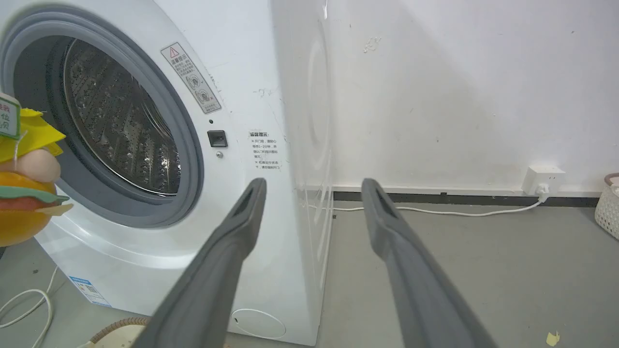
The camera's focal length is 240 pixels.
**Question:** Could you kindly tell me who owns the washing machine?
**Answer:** Sorry, the photo can't show that.

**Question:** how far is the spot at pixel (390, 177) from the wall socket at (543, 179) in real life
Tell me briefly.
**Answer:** 18.6 in

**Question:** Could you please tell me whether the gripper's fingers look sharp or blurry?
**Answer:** The gripper's fingers look somewhat soft and blurry.

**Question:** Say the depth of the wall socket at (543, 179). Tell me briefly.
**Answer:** Depth: 28.6 in.

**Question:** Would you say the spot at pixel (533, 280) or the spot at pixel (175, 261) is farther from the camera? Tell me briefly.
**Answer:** The spot at pixel (533, 280) is further away.

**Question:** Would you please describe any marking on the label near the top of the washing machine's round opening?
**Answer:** The grey label has a triangular warning symbol and some printed text.

